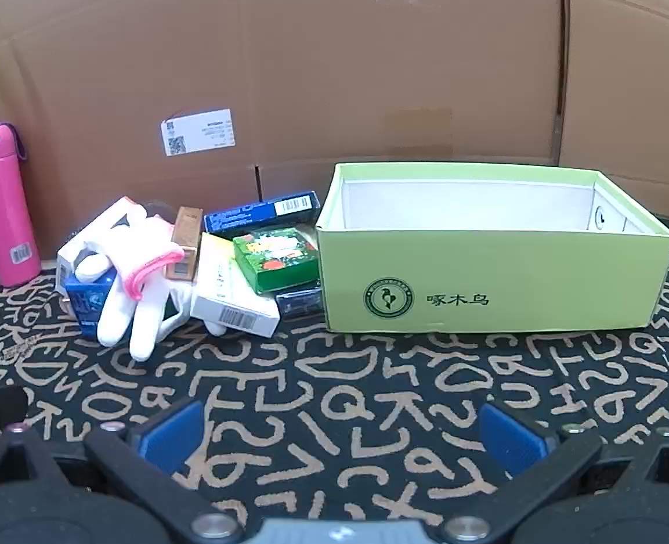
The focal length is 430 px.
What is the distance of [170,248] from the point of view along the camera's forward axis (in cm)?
30.4

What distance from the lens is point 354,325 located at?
31.1 centimetres

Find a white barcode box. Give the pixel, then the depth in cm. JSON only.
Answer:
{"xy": [232, 298], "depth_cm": 30.9}

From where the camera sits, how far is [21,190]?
40.9 centimetres

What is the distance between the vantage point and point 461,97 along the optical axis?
40.6 centimetres

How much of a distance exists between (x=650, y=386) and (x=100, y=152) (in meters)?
0.574

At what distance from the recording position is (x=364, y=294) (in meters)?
0.299

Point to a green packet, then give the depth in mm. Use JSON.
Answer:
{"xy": [275, 259], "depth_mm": 339}

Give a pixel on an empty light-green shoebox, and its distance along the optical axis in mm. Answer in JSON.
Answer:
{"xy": [489, 281], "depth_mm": 284}

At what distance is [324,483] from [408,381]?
9.4 cm

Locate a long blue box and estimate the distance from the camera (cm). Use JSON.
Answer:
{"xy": [260, 211], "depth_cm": 39.8}

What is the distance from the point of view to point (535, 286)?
0.928 ft

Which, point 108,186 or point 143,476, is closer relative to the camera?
point 143,476

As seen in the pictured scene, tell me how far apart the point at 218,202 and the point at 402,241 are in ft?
0.846

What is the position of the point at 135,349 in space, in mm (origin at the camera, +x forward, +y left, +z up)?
(279, 143, -54)

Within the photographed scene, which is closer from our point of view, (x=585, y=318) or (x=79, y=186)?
(x=585, y=318)

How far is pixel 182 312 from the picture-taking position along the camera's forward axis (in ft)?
1.009

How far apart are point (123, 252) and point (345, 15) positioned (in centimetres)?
30.0

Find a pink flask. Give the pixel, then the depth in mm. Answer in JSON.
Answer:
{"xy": [3, 204], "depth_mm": 387}

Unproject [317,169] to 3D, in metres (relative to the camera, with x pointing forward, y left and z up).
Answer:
(0.443, 0.018, 0.108)

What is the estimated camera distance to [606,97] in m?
0.387

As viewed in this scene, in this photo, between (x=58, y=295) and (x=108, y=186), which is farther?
(x=108, y=186)
